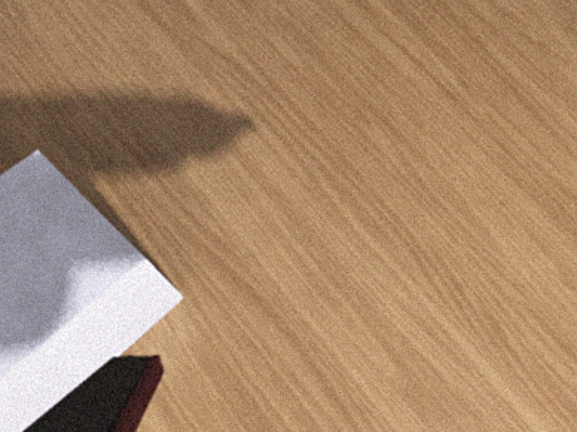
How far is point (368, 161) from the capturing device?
0.804 ft

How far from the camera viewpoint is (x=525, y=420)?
0.636ft

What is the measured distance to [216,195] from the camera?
23.6 cm

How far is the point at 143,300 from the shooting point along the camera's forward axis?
183 millimetres

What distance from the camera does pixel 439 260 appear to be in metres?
0.22

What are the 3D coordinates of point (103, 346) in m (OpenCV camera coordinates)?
(-0.072, 0.052, 0.185)

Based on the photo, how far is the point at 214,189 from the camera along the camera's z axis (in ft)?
0.78

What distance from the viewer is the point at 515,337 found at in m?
0.21

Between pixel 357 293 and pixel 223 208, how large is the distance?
3.11 inches

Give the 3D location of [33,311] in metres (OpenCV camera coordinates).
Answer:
(-0.080, 0.031, 0.151)

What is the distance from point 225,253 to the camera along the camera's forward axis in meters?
0.23

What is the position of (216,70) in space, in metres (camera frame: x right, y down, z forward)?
(-0.039, -0.080, 0.266)

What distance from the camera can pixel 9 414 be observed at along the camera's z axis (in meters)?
0.17
